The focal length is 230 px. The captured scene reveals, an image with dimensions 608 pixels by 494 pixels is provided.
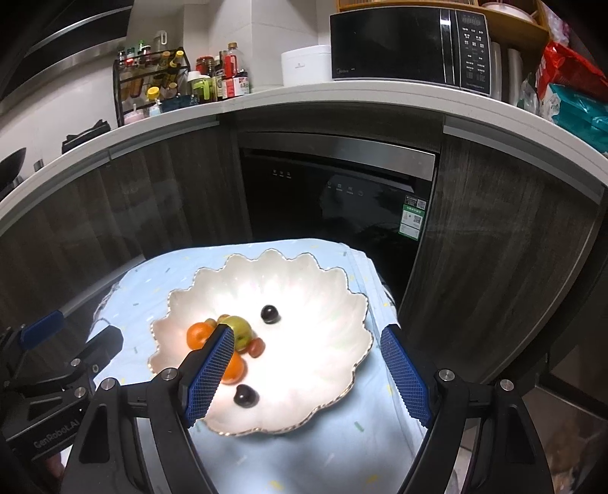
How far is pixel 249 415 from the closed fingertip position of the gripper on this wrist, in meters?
0.17

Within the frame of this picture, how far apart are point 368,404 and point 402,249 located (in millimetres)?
320

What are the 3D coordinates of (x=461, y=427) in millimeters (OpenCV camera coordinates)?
(47, 50, 45)

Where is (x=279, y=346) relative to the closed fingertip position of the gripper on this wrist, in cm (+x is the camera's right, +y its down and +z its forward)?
(-3.9, 7.9, 17.4)

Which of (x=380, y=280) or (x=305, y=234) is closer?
(x=380, y=280)

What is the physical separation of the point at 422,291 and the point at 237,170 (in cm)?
66.8

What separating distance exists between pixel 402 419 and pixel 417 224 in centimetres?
33.3

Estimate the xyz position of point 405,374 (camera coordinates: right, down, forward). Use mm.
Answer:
(40, 45, 80)

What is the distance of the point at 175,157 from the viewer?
55.3 cm

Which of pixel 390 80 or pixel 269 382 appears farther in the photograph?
pixel 390 80

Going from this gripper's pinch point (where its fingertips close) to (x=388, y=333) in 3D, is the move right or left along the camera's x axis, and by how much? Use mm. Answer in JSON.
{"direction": "right", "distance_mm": 38}

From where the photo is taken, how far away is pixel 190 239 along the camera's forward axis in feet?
2.35

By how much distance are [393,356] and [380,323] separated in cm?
23.7

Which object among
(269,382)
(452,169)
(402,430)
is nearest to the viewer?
(402,430)

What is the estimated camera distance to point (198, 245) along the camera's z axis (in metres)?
0.75

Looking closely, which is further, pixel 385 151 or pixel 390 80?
pixel 390 80

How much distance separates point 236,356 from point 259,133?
0.56 meters

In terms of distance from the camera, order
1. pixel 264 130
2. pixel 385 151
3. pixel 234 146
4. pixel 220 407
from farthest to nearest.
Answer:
pixel 234 146 → pixel 264 130 → pixel 385 151 → pixel 220 407

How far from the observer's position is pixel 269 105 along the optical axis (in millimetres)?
461

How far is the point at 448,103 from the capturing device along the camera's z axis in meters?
0.22

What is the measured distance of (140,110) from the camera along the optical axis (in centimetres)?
54.5

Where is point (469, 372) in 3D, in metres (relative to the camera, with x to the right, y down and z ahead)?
(0.420, 0.283, 0.440)

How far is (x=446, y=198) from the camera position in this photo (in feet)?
1.09

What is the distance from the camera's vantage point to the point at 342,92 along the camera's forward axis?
12.80 inches

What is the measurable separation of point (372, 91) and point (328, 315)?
0.36m

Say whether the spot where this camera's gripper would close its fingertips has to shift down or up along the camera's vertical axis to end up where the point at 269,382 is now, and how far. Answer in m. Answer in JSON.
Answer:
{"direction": "down", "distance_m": 0.113}

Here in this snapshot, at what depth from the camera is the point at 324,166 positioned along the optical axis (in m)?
0.49
